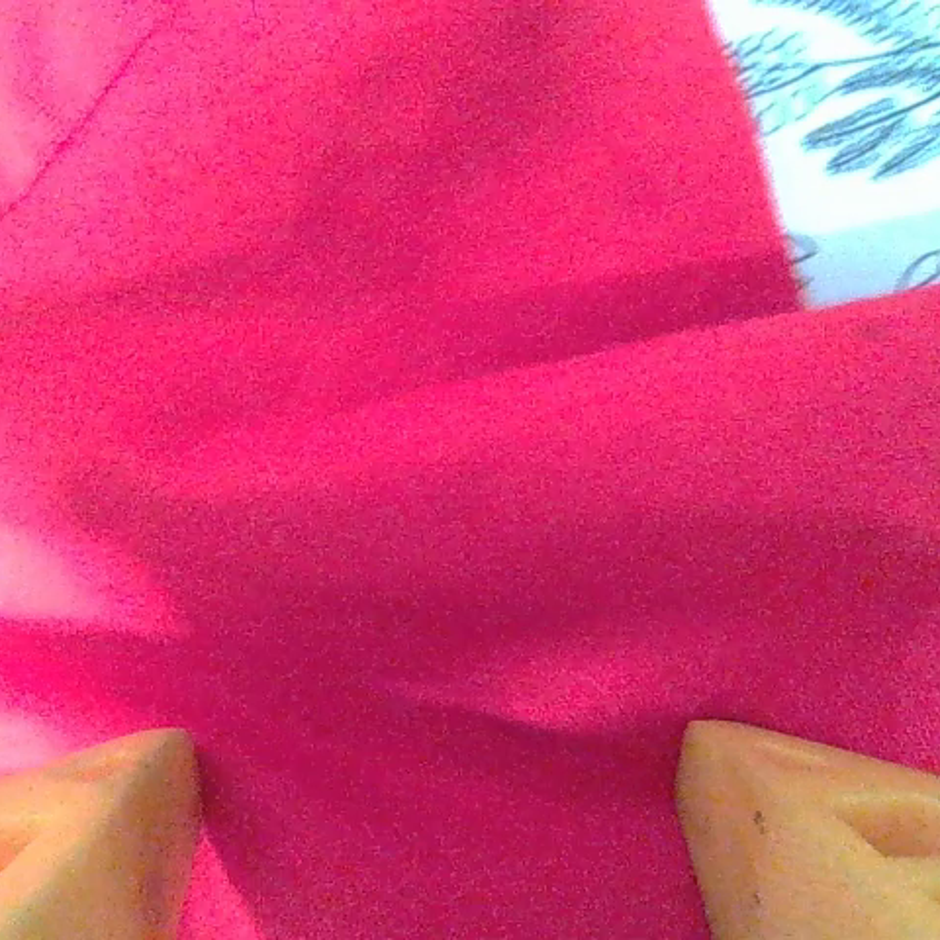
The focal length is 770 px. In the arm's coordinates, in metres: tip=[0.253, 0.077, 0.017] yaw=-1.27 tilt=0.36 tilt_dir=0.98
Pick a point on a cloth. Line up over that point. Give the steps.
Cloth: pixel (369, 416)
Where the gripper would land: (443, 757)
Error right in the image ≈ -0.009 m
Error up in the image ≈ 0.042 m
Image right, in the arm's axes = (cos(yaw), sin(yaw)) = (cos(-1.27), sin(-1.27)) = (0.296, -0.955)
Image up, in the arm's axes = (-sin(yaw), cos(yaw)) = (0.955, 0.296)
Move = error right · image right + error up · image up = -0.009 · (0.296, -0.955) + 0.042 · (0.955, 0.296) = (0.037, 0.021) m
New position = tip + move = (0.253, 0.077) + (0.037, 0.021) = (0.290, 0.098) m
Length of the move = √(0.037² + 0.021²) = 0.043 m
Lined up before moving (within 0.02 m)? 0.043 ≥ 0.02, so no
